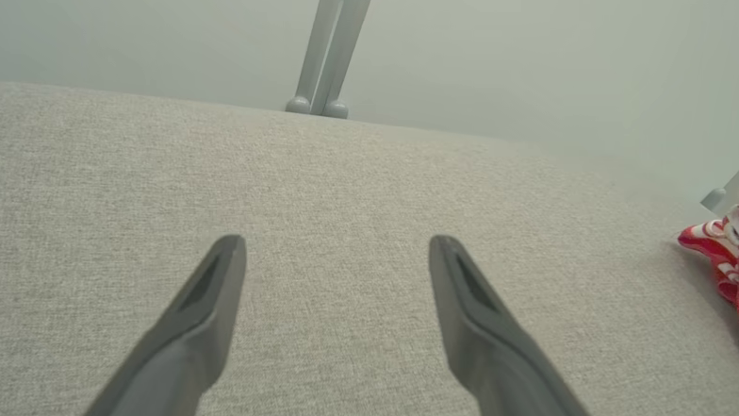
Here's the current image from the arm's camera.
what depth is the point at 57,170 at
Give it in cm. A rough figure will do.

24 centimeters

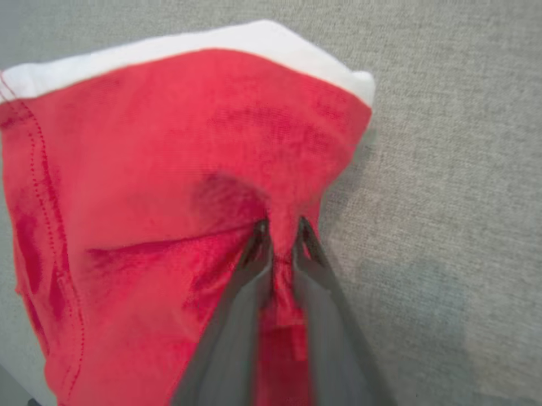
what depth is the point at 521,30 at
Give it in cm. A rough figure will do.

11 centimeters

